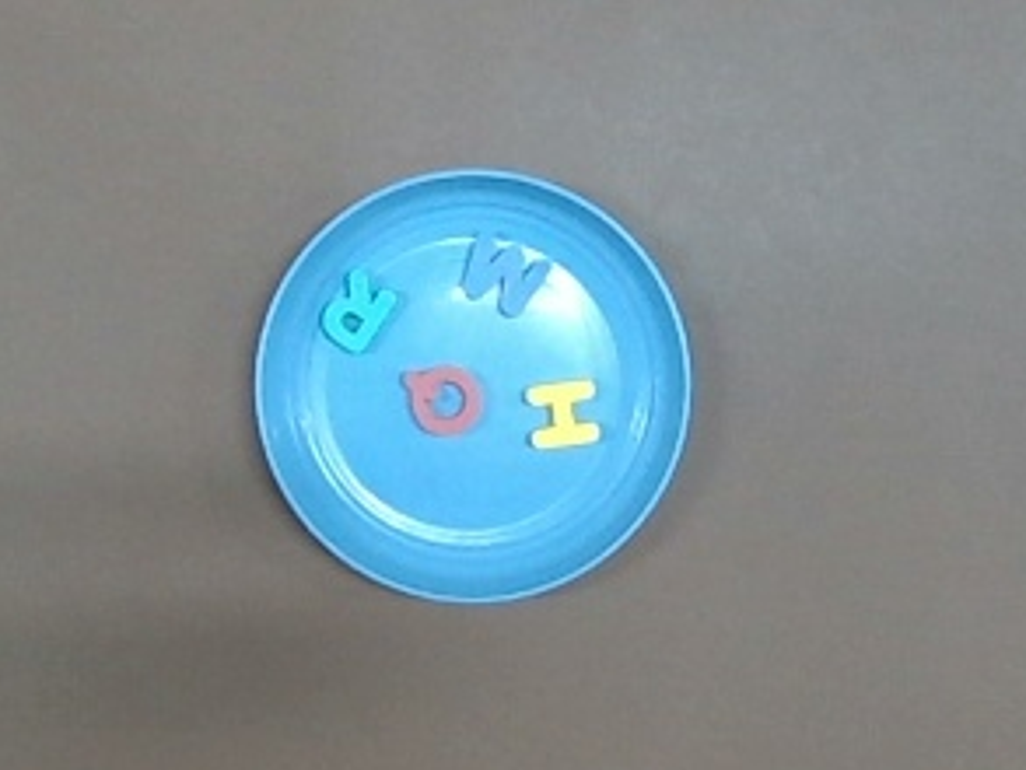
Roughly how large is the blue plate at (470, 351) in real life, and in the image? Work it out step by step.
Actual size ≈ 19.6 cm
Edges: (257, 386), (688, 386)
Apparent size = 688 − 257 = 431 px
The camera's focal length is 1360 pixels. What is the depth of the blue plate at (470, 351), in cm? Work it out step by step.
Distance from the camera = focal length × actual size ÷ apparent size = 1360 × 19.6 ÷ 431 = 61.8 cm
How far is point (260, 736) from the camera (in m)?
0.644
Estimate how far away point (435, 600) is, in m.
0.643
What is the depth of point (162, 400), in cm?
63.8
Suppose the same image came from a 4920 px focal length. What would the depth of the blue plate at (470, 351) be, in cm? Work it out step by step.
Distance from the camera = focal length × actual size ÷ apparent size = 4920 × 19.6 ÷ 431 = 223.7 cm
